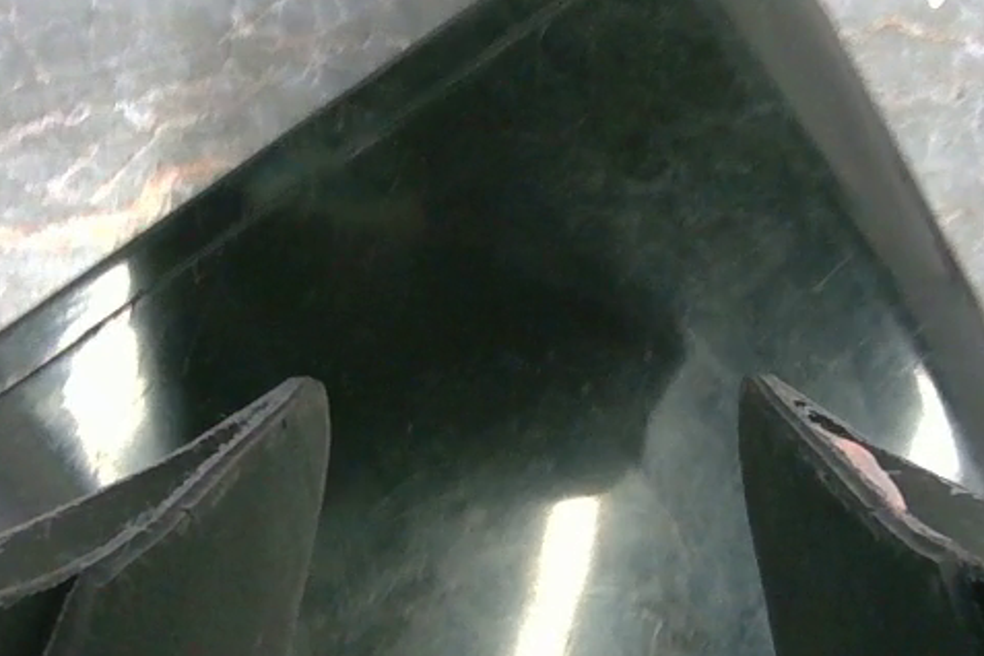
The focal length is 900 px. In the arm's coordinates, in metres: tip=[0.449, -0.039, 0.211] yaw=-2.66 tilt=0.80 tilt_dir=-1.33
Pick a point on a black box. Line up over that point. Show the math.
Black box: pixel (477, 256)
Where the gripper would land: (515, 380)
Gap right in the picture ≈ -0.006 m
Gap up in the picture ≈ 0.022 m
Picture right, in the arm's axes = (cos(yaw), sin(yaw)) = (cos(-2.66), sin(-2.66)) = (-0.886, -0.463)
Picture up, in the arm's axes = (-sin(yaw), cos(yaw)) = (0.463, -0.886)
Move = gap right × picture right + gap up × picture up = -0.006 × (-0.886, -0.463) + 0.022 × (0.463, -0.886) = (0.016, -0.017) m
Target = tip + move = (0.449, -0.039) + (0.016, -0.017) = (0.465, -0.056) m
Distance to move = √(0.016² + (-0.017)²) = 0.023 m
Already lined up (within 0.02 m)? 0.023 ≥ 0.02, so no
